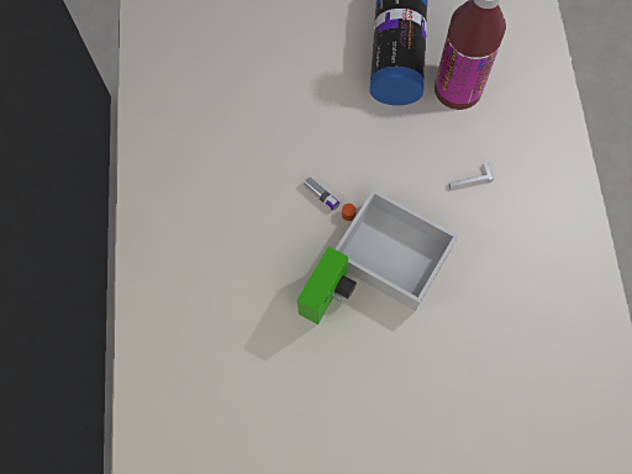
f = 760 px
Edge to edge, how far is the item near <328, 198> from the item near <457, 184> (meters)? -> 0.138
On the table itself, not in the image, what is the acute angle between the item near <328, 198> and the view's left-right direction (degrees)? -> 43
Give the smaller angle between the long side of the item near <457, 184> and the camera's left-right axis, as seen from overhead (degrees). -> 13
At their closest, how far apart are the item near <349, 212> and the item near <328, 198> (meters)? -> 0.008
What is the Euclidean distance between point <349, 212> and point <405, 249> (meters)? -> 0.080
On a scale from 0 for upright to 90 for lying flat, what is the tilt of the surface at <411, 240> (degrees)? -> 90
